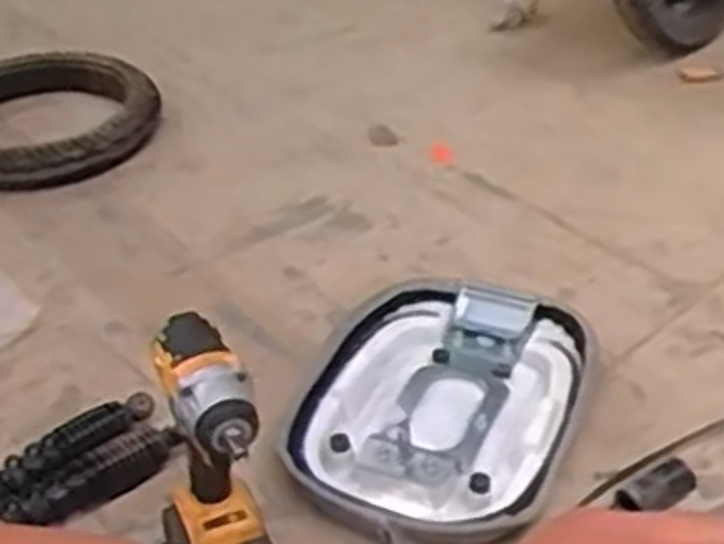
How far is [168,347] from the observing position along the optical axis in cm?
88.8

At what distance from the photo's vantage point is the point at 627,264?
1.45 meters

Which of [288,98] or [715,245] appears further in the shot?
[288,98]

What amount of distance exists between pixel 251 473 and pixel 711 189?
77.2cm

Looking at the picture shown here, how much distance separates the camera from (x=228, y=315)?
1.33 metres

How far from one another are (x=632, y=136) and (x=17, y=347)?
2.993 feet

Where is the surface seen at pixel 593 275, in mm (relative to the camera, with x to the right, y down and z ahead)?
(279, 5, 1431)

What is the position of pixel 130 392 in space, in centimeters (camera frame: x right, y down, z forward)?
(-24.1, 12.5, 118.5)

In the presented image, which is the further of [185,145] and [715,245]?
[185,145]

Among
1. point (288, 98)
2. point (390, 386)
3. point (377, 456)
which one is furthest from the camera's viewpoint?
point (288, 98)

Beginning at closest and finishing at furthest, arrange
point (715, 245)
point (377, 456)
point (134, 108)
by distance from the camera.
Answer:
point (377, 456), point (715, 245), point (134, 108)

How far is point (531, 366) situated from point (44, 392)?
0.53 meters

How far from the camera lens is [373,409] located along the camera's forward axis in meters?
1.19

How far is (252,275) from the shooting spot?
1.41m

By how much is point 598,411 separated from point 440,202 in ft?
1.44

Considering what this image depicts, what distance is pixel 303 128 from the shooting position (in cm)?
172.6

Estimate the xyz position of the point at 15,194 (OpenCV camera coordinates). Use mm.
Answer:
(-469, -105, 1530)

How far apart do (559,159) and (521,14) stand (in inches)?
18.90

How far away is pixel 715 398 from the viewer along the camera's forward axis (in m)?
1.24

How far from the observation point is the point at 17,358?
127.6 cm

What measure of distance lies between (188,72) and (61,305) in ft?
2.15

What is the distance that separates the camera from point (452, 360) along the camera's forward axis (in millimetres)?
1274

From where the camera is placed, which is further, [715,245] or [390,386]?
[715,245]
